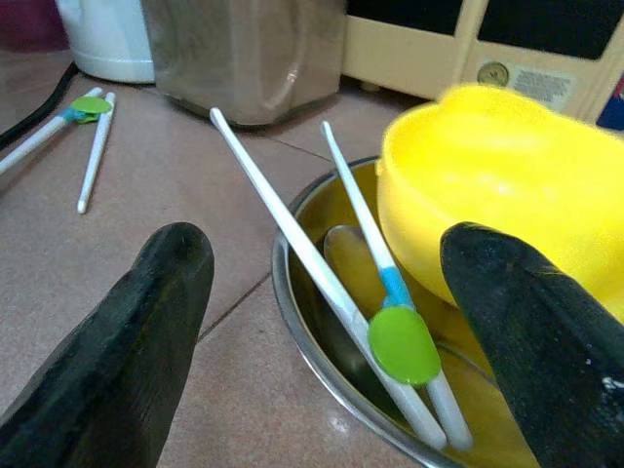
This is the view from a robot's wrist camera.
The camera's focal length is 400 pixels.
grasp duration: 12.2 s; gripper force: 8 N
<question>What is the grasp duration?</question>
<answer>12.2 s</answer>
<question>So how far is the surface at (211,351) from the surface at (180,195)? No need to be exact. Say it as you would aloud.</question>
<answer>Ten centimetres.</answer>
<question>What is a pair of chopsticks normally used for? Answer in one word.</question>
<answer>eating</answer>
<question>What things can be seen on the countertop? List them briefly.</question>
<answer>metal bowl, yellow plastic container, two pairs of white joined sticks, metal container, white object, black cord, beige appliance</answer>
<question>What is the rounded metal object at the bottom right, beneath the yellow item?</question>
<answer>a metal bowl</answer>
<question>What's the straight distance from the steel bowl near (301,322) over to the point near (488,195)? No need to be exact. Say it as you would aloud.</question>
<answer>Twelve centimetres.</answer>
